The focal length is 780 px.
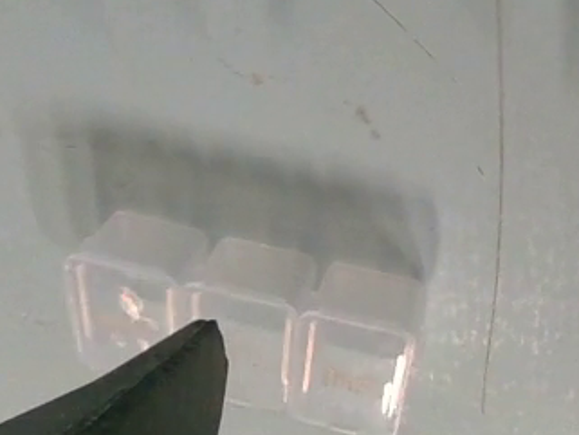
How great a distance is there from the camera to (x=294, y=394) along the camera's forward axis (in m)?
0.20

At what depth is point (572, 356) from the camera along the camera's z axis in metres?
0.19

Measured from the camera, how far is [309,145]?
18.2cm

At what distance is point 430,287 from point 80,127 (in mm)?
94

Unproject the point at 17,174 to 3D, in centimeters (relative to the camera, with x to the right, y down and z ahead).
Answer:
(-6.9, -1.1, 21.4)

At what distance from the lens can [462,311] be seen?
19.6 cm

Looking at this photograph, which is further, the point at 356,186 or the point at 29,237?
the point at 29,237

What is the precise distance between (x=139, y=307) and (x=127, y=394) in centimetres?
9.8

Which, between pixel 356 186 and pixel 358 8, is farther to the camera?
pixel 356 186

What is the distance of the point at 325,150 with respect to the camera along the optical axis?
0.18 metres

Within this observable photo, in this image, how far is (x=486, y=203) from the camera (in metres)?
0.18

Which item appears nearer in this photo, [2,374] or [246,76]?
[246,76]

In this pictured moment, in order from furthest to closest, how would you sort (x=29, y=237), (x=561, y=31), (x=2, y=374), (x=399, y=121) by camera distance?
(x=2, y=374), (x=29, y=237), (x=399, y=121), (x=561, y=31)

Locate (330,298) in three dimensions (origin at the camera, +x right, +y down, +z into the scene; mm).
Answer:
(11, 20, 193)

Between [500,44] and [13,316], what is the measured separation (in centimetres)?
16.7

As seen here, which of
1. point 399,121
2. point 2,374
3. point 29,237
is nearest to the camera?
point 399,121

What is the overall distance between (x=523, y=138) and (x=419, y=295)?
0.05 metres

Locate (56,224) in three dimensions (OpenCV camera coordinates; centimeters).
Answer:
(-6.1, 0.2, 22.0)

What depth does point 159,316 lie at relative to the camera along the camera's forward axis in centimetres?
20.2

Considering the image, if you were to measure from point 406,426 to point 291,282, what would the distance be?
0.215 feet

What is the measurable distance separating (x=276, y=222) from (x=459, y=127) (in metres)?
0.05

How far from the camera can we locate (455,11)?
0.15 meters

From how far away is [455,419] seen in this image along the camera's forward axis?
21.9cm
